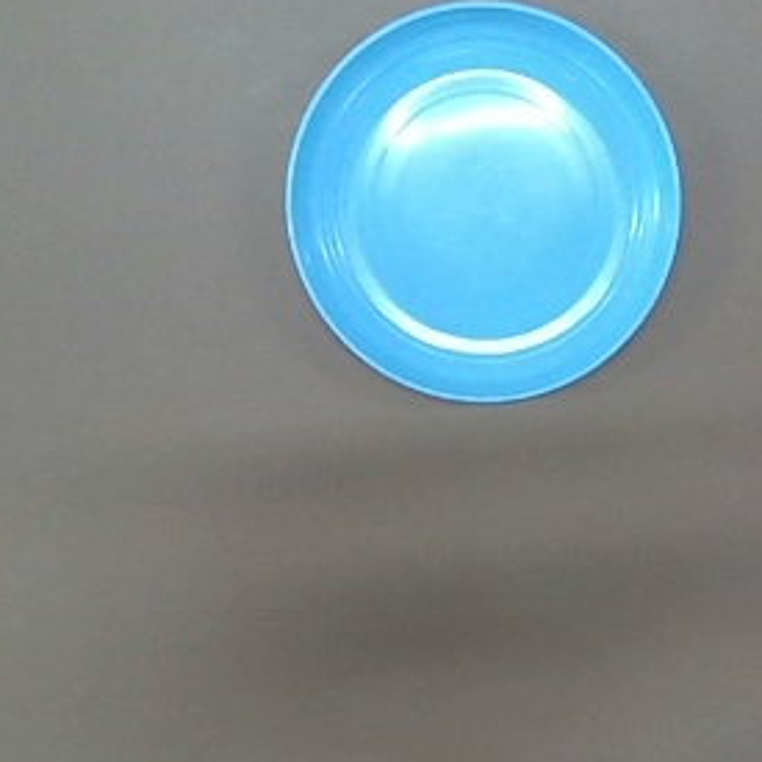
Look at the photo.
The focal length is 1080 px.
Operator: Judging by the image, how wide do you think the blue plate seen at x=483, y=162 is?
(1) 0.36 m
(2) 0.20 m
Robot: 2
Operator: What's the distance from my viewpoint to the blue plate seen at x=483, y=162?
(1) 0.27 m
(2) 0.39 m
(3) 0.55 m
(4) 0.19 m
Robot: 3
